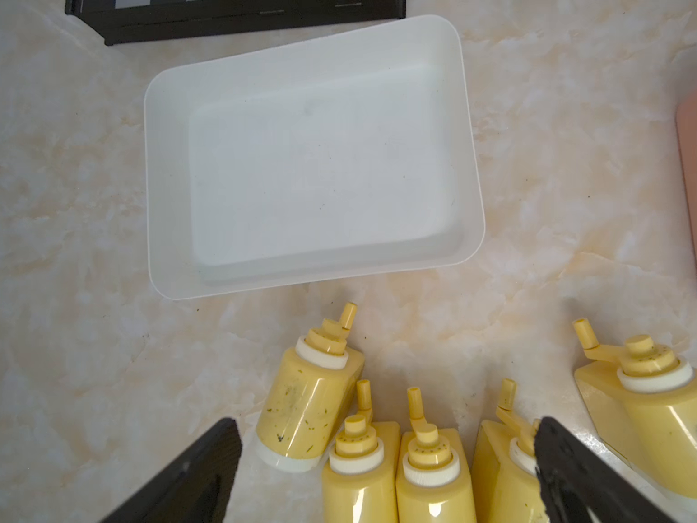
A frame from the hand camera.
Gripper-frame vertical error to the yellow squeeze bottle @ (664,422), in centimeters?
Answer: 5.4 down
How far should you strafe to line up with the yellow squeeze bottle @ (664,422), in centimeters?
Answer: 14.6 to the right
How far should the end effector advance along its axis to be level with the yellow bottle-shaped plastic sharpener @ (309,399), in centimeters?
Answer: 6.4
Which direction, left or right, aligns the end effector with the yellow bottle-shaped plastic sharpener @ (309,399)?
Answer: left
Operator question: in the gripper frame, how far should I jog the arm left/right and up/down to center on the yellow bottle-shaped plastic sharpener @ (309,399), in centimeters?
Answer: 4.7 to the left and 6.0 down
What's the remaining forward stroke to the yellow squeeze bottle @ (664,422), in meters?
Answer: 0.046
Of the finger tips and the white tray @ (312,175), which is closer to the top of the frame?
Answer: the white tray @ (312,175)
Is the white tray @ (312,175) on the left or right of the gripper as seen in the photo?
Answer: left
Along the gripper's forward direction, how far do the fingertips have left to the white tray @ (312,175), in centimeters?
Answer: 21.8
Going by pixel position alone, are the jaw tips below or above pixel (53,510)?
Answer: above
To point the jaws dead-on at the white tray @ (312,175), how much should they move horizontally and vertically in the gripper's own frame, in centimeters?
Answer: 6.9 to the left and 3.1 up
